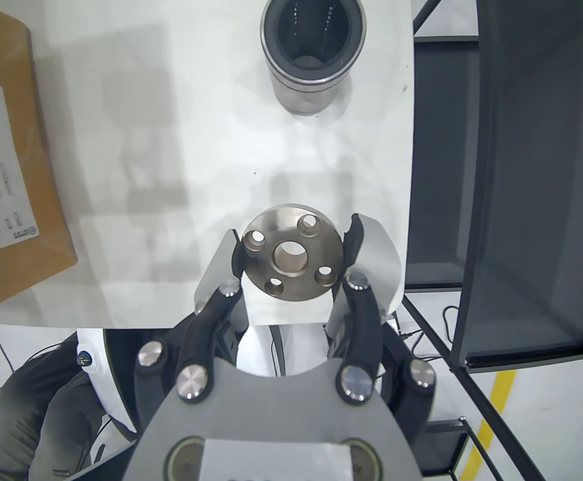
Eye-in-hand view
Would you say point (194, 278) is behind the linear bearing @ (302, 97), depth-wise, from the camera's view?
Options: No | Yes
Yes

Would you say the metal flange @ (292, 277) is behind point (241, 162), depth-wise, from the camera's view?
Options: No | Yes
No

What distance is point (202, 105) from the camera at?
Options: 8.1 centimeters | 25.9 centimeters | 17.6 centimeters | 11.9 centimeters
17.6 centimeters

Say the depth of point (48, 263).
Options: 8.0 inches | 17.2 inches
8.0 inches

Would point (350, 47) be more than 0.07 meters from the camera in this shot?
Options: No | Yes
Yes

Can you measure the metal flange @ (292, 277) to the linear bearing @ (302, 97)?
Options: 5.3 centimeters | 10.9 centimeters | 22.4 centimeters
10.9 centimeters

